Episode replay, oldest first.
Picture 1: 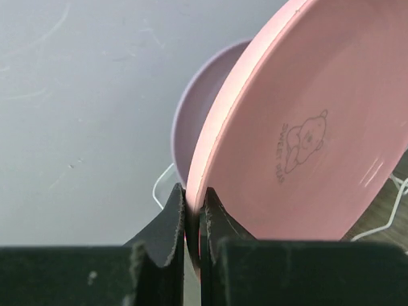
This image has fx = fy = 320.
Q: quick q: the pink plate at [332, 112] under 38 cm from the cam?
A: yes
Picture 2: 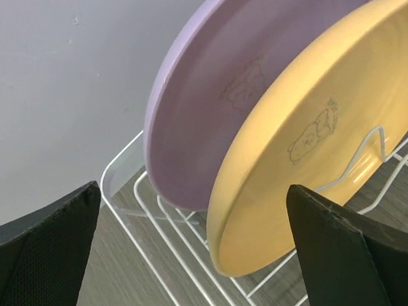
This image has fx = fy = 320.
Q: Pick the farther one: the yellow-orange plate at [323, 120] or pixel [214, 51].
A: the yellow-orange plate at [323, 120]
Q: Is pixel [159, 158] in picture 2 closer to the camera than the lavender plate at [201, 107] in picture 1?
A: yes
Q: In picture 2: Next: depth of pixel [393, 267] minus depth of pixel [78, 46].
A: roughly -19.3 cm
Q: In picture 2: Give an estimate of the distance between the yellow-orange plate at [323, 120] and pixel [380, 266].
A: roughly 13.0 cm
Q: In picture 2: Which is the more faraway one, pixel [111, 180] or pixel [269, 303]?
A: pixel [111, 180]
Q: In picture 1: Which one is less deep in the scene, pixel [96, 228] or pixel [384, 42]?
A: pixel [384, 42]
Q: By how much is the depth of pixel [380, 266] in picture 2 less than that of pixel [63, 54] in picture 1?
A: 28.4 cm
